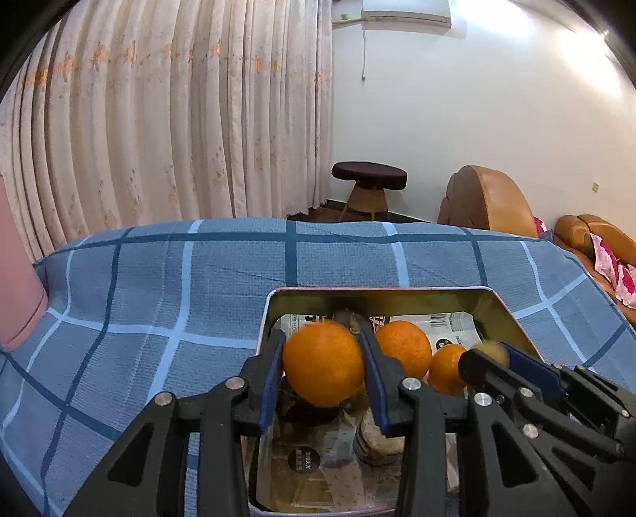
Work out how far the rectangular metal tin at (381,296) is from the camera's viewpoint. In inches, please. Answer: The camera is separated from the rectangular metal tin at (381,296) by 7.4 in.
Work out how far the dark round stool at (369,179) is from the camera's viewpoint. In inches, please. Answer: The camera is separated from the dark round stool at (369,179) by 68.1 in.
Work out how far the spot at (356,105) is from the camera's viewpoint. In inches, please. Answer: The camera is separated from the spot at (356,105) by 75.6 in.
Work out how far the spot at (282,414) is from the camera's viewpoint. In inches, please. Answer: The camera is separated from the spot at (282,414) by 4.6 in.
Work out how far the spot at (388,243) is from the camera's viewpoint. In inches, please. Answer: The camera is separated from the spot at (388,243) by 9.3 in.
